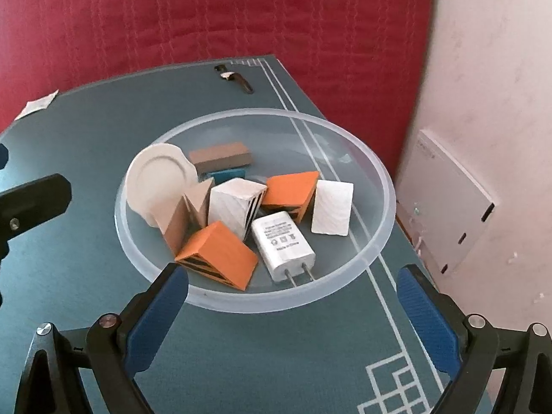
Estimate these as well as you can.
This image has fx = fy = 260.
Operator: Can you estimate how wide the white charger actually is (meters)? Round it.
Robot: 0.03
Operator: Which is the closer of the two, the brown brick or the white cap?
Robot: white cap
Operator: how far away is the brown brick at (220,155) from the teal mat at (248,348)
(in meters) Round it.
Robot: 0.18
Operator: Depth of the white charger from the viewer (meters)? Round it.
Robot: 0.17
